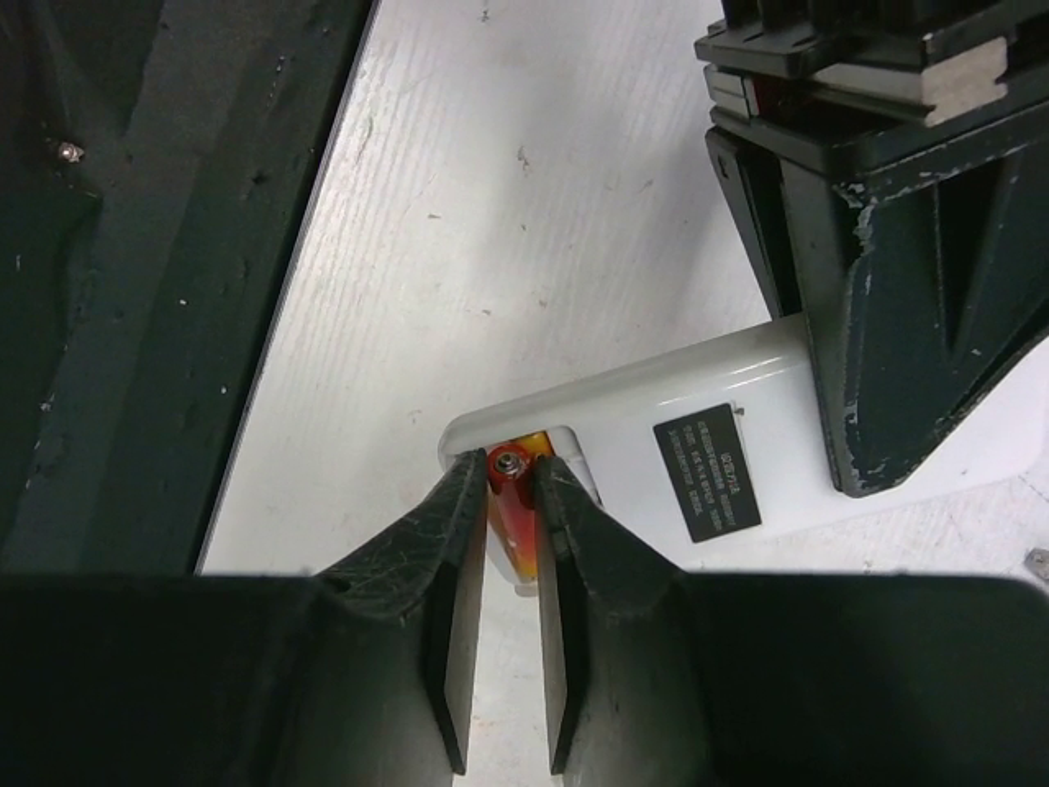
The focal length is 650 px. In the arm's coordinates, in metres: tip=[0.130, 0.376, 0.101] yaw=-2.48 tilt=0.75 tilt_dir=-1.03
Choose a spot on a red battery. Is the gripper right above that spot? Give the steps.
Red battery: at (513, 500)
Where the gripper would land: (508, 472)
Offset right in the picture ≈ 0.001 m
Offset up in the picture ≈ -0.006 m
Picture right, in the arm's axes = (cos(yaw), sin(yaw)) = (cos(-2.48), sin(-2.48)) = (-0.789, -0.614)
Picture up, in the arm's axes = (-sin(yaw), cos(yaw)) = (0.614, -0.789)
Move = offset right * picture right + offset up * picture up = 0.001 * (-0.789, -0.614) + (-0.006) * (0.614, -0.789) = (-0.004, 0.004) m
New position = tip + move = (0.130, 0.376) + (-0.004, 0.004) = (0.126, 0.380) m
Length of the move = sqrt((-0.004)^2 + 0.004^2) = 0.006 m
Lined up (within 0.02 m)? 0.006 < 0.02, so yes
